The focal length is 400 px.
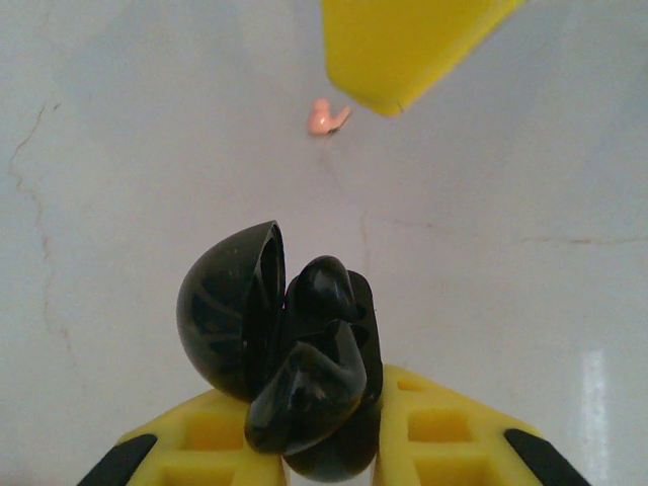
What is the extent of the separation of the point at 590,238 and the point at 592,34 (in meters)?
0.193

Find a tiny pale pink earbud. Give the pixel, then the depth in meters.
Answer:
(326, 116), 0.246 meters

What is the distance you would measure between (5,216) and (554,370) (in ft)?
1.001

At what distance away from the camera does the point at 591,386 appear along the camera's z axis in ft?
0.524

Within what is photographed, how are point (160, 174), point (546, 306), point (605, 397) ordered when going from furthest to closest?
point (160, 174)
point (546, 306)
point (605, 397)

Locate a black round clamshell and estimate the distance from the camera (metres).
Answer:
[228, 304], 0.066 metres

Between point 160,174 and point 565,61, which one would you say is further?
point 565,61

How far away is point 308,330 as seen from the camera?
8.1 cm

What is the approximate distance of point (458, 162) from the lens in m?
0.234

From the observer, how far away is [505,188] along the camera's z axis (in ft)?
0.722

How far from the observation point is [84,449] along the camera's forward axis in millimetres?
161

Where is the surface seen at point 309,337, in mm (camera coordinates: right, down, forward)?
(-3, 19, 79)

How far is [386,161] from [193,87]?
162mm

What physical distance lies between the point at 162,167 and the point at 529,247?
0.713 ft

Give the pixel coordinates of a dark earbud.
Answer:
[314,375]

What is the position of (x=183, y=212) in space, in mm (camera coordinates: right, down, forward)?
(-81, -17, 228)

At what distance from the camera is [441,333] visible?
0.177m

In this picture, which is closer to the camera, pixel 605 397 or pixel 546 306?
pixel 605 397

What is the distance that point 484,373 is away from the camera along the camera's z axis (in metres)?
0.166

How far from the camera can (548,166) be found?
227 mm
